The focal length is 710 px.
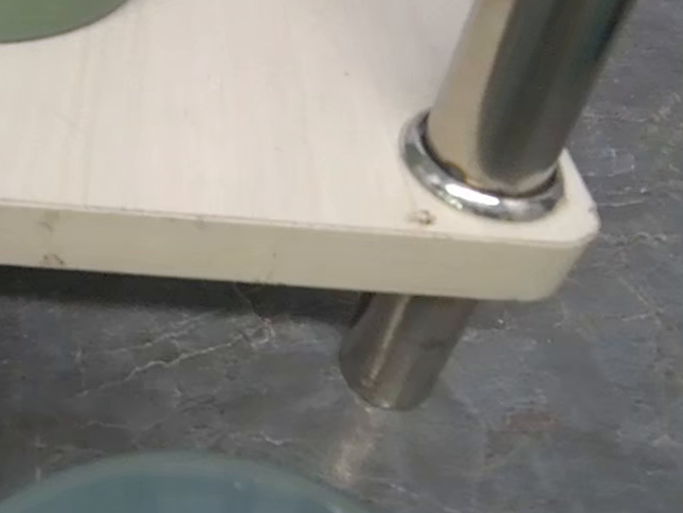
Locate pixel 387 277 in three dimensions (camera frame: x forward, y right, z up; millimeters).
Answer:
(140, 7, -3)

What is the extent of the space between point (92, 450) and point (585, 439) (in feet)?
0.41

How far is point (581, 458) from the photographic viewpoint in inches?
7.78

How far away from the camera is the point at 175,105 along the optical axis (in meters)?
0.14

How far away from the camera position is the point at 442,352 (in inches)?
6.98

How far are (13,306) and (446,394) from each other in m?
0.12

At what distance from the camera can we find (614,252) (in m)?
0.25

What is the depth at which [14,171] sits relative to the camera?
11.9 cm

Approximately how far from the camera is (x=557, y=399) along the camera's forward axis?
8.20 inches

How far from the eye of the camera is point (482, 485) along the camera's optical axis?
18.4cm

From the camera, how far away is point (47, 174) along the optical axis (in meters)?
0.12

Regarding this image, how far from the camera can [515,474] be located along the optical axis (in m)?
0.19

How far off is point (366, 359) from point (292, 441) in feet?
0.09

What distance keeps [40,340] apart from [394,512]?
9.4 cm

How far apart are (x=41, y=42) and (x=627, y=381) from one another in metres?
0.17

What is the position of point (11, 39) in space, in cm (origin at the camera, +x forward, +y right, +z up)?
(14.1, -7.1, 4.4)

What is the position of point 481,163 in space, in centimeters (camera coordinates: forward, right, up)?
(14.1, 2.4, 1.6)
